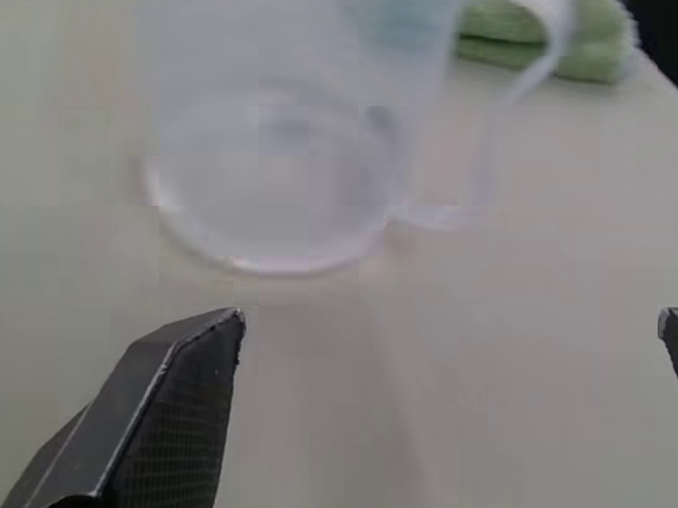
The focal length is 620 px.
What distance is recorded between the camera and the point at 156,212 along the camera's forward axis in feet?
0.653

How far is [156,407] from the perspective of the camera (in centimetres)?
6.6

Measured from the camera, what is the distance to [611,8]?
330 millimetres

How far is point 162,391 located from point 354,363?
111mm

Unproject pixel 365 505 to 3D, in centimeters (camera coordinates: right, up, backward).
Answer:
(0.6, -6.0, -14.4)

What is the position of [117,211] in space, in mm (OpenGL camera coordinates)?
(-69, 13, -196)

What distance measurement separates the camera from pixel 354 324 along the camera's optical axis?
0.609ft

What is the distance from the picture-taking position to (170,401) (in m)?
0.069

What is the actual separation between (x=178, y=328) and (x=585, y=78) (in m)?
0.308

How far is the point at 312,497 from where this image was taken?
14.1cm

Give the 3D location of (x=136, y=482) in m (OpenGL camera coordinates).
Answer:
(-0.020, -0.023, -0.061)

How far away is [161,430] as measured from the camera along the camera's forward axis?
66 mm

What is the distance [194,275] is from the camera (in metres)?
0.187

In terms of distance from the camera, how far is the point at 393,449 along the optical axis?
0.157m

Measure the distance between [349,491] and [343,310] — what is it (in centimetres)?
5.8
